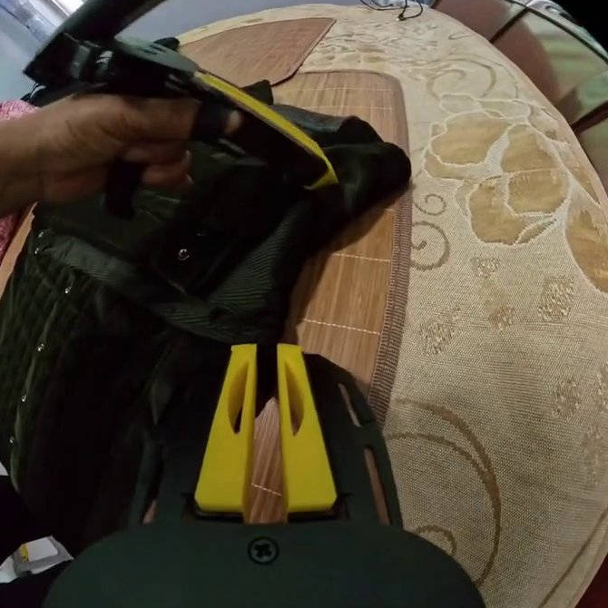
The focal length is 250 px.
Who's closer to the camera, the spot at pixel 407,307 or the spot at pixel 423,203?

spot at pixel 407,307

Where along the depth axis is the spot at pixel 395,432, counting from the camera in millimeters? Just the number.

159

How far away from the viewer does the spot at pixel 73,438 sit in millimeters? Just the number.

161

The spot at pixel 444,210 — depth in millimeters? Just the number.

215

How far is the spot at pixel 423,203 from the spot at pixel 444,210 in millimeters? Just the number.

21

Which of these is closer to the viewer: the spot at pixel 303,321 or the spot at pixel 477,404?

spot at pixel 477,404

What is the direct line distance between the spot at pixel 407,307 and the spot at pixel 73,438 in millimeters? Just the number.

339

